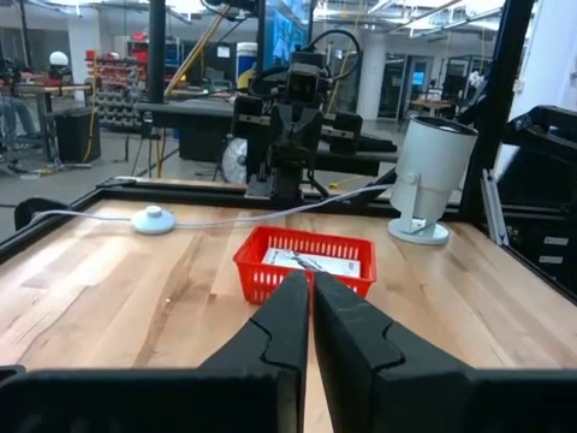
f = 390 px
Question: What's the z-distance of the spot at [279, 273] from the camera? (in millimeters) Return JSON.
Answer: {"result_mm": 434}

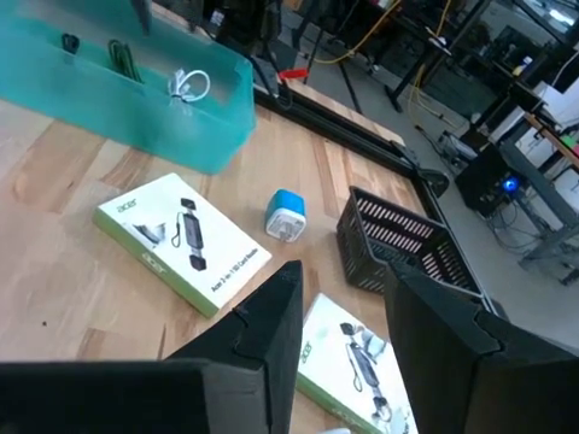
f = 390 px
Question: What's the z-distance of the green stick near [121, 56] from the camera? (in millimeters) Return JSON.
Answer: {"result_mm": 449}

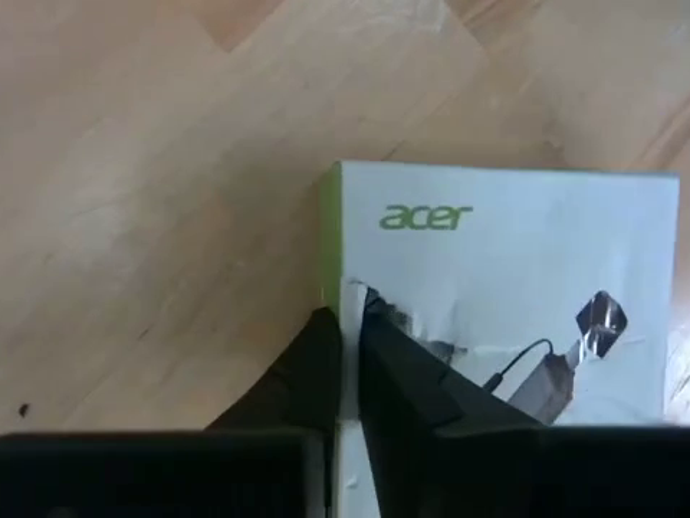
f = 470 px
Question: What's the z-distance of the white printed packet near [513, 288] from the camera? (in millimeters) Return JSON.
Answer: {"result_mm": 98}

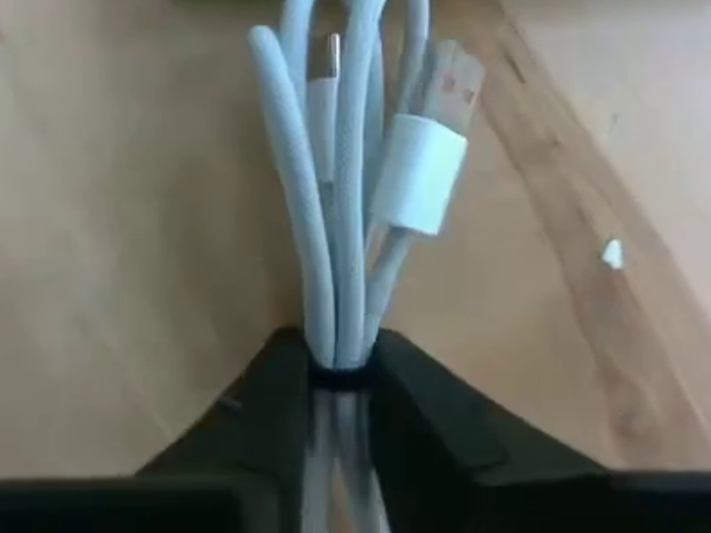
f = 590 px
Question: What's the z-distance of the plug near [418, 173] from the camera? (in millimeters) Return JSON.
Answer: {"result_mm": 95}

